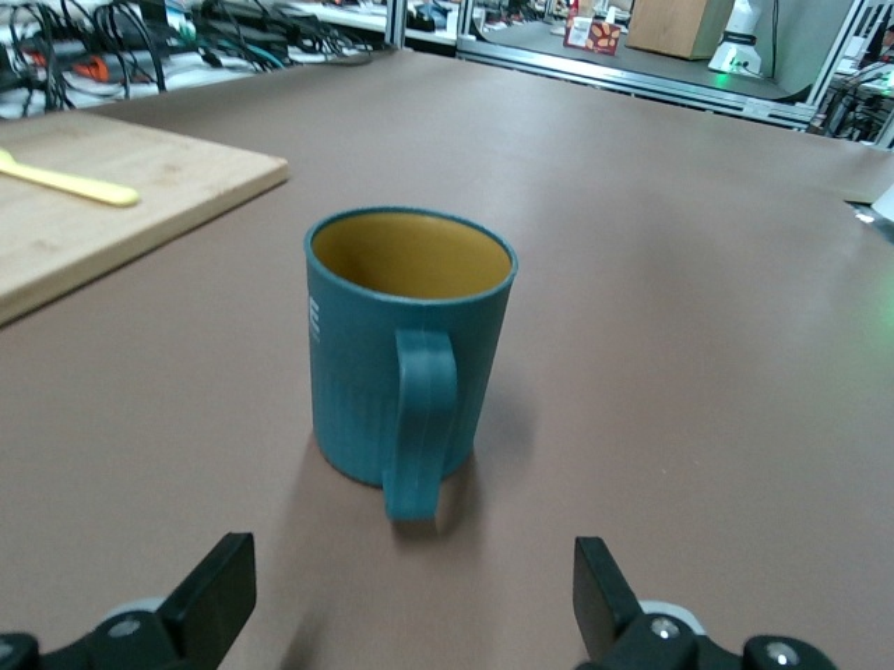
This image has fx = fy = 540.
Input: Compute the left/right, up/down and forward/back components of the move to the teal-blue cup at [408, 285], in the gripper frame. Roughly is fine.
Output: Shift 1 centimetre left, 8 centimetres up and 9 centimetres forward.
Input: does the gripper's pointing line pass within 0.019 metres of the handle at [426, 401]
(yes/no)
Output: No.
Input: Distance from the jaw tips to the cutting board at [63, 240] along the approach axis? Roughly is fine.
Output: About 17 centimetres.
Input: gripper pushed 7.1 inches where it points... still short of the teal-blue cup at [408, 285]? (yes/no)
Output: No.
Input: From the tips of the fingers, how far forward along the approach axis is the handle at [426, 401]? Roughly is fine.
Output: About 1 centimetre.
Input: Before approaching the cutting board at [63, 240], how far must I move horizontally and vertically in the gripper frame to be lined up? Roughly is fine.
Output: The sideways and vertical offset from the gripper's axis to the cutting board at [63, 240] is 23 centimetres left and 11 centimetres up.
